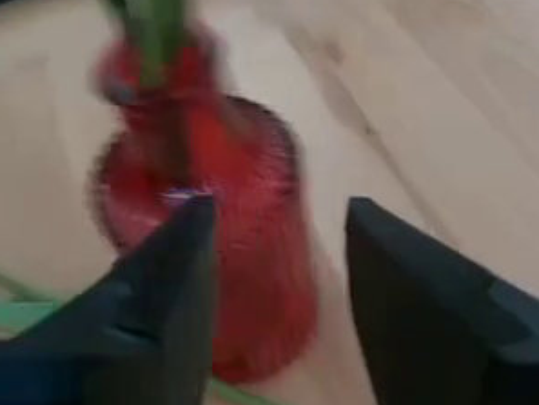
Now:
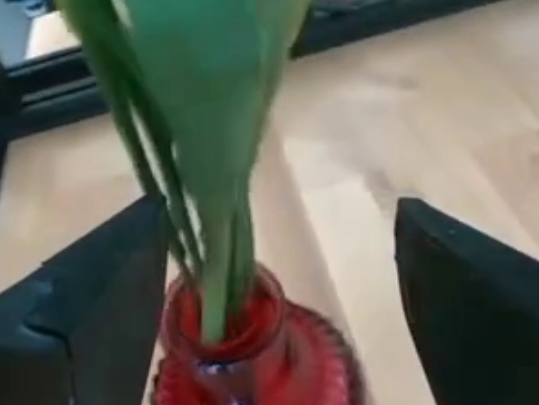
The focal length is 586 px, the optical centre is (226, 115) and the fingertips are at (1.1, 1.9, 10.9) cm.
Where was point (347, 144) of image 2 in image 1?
[267, 6]
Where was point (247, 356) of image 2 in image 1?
[188, 95]
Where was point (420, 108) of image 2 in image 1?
out of view
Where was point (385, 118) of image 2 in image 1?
out of view
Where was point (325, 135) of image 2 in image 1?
[246, 1]
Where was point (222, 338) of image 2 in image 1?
[160, 83]
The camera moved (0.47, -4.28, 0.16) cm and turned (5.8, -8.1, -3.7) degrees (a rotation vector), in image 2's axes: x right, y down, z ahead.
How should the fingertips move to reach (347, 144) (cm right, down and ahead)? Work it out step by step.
Same point in image 1: (267, 6)
Lens distortion: small
With the camera's turn undone = (267, 6) rotated by (-5.8, 8.1, 3.7) degrees = (356, 70)
Parallax in y = 70 - 144 = -74 px
Pixels from centre = 70 - 115 = -45 px
Depth = (focal length * move down - pixels from centre * move ahead) / parallax = (586 * (-4.28) - (-45) * 0.16) / (-74) = (-2508.08 - (-7.2)) / (-74) = -2500.88 / (-74) = 33.8 cm
Right of the camera = (x - centre x) * depth / focal length = (347 - 226) * 33.8 / 586 = 7.0 cm
Down from the camera = (y - centre y) * depth / focal length = (144 - 115) * 33.8 / 586 = 1.7 cm
From the fingertips = (right, down, depth) - fingertips = (7.0, 1.7, 33.8) - (1.1, 1.9, 10.9) = (5.9, -0.2, 22.9) cm
Between the fingers? no
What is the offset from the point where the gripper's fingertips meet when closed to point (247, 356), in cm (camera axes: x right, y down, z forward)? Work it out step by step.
Same point in image 1: (188, 95)
Lens distortion: small
With the camera's turn undone = (188, 95) rotated by (-5.8, 8.1, 3.7) degrees = (270, 155)
Parallax in y = 155 - 356 = -201 px
Pixels from centre = 155 - 115 = 40 px
Depth = (focal length * move down - pixels from centre * move ahead) / parallax = (586 * (-4.28) - 40 * 0.16) / (-201) = (-2508.08 - 6.4) / (-201) = -2514.48 / (-201) = 12.5 cm
Right of the camera = (x - centre x) * depth / focal length = (247 - 226) * 12.5 / 586 = 0.4 cm
Down from the camera = (y - centre y) * depth / focal length = (356 - 115) * 12.5 / 586 = 5.1 cm
From the fingertips = (right, down, depth) - fingertips = (0.4, 5.1, 12.5) - (1.1, 1.9, 10.9) = (-0.7, 3.2, 1.6) cm
Between the fingers? no
